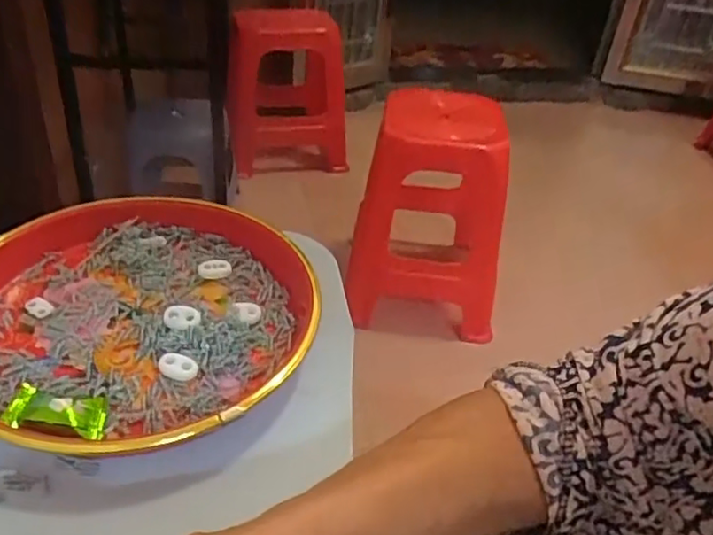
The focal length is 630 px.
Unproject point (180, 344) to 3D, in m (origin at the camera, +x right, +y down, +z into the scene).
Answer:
(-0.103, 0.045, 0.361)

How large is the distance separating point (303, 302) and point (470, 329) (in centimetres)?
123.8

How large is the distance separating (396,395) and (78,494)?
1.111 metres

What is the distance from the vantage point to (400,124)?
1333mm

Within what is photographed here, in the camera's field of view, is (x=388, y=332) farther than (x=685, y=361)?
Yes

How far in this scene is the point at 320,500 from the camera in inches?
9.90

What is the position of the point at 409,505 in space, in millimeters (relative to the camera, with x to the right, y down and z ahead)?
(22, 100, 266)

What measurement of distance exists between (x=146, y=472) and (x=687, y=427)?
0.253 m

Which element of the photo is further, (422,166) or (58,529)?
(422,166)

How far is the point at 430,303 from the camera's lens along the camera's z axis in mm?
1550

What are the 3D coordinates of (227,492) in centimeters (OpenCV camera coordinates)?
(-6.4, 11.2, 30.8)

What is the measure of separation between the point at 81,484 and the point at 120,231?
203 millimetres

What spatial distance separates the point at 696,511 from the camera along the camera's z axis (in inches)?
12.42

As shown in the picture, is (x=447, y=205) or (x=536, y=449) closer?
(x=536, y=449)

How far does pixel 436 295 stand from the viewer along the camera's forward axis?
154.8 centimetres

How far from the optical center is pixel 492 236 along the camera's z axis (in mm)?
1530

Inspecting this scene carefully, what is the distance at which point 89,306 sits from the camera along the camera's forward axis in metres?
0.392

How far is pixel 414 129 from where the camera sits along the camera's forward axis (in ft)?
4.562

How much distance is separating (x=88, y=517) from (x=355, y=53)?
2644 mm

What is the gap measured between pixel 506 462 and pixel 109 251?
0.300 metres

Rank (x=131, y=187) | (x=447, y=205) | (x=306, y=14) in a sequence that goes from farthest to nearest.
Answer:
1. (x=306, y=14)
2. (x=131, y=187)
3. (x=447, y=205)

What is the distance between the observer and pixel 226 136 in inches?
85.61

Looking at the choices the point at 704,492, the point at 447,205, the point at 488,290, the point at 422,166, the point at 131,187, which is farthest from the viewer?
the point at 131,187
